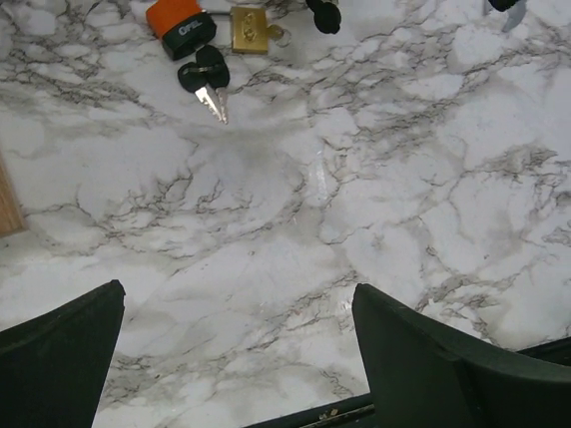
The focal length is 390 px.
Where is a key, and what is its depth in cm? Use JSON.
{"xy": [195, 82], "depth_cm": 33.0}
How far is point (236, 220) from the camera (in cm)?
34.5
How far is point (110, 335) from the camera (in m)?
0.139
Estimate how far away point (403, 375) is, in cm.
10.3
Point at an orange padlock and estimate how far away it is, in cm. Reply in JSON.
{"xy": [179, 22], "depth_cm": 31.4}
